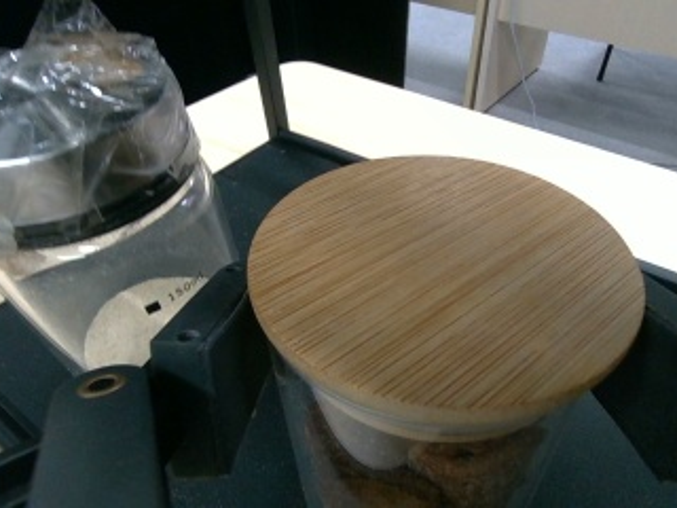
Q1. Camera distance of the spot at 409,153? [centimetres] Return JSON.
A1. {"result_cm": 29.8}

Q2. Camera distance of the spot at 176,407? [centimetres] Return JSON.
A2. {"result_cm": 6.8}

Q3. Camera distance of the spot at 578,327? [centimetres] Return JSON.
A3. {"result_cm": 5.9}

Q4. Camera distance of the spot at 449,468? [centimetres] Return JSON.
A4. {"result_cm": 6.2}

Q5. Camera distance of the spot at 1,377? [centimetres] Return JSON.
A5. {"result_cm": 18.0}

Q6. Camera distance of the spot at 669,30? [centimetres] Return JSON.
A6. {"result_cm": 111.5}

